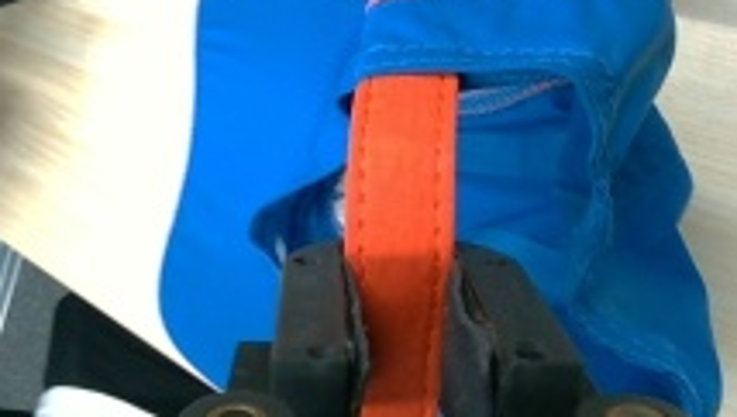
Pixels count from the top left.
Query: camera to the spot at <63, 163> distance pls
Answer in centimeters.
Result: 39 centimeters.
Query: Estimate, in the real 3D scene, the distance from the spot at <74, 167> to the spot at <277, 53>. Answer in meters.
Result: 0.15 meters.
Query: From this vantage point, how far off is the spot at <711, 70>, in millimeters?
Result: 230 millimeters.
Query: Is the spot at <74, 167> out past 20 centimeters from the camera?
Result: Yes.
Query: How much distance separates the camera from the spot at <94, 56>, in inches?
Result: 15 inches.
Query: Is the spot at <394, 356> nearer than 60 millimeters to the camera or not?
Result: No.
